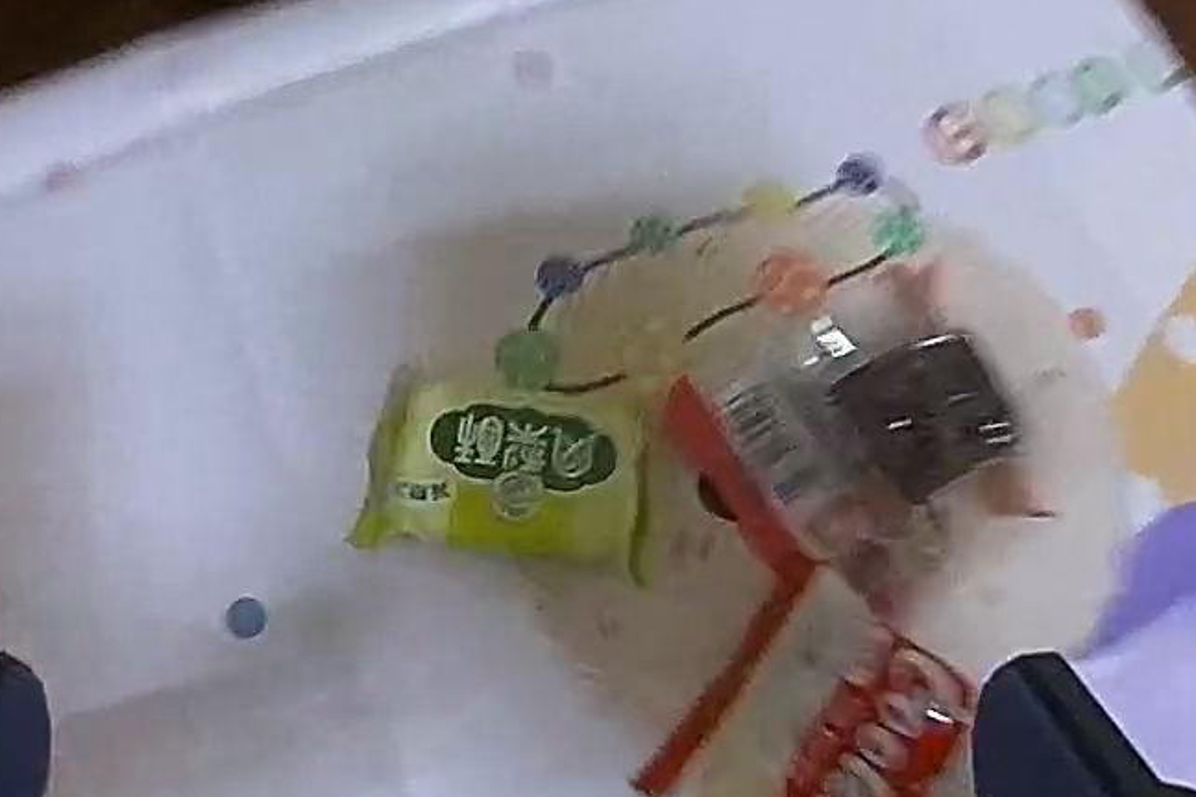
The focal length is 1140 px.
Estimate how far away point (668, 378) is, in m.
0.300
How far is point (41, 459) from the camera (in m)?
0.295
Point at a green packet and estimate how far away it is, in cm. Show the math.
Position in the image: (468, 465)
Endpoints: (498, 552), (519, 390)
Apparent size = √((519 − 498)² + (552 − 390)²) = 163 px
Real size ≈ 4.0 cm
Distance = focal length × real size / apparent size = 1140 × 4.0 / 163 = 28.0 cm
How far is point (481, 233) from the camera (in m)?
0.319
